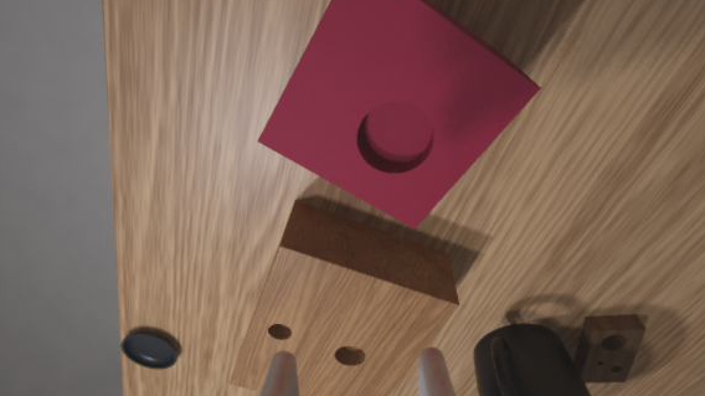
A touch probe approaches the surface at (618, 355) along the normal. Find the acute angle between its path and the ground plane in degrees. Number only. 89
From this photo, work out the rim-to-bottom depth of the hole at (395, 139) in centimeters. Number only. 1
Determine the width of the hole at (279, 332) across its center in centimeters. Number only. 2
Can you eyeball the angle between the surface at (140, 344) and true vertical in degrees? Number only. 89
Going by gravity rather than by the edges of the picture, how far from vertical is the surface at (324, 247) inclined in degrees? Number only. 0
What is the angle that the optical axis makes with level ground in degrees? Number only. 58
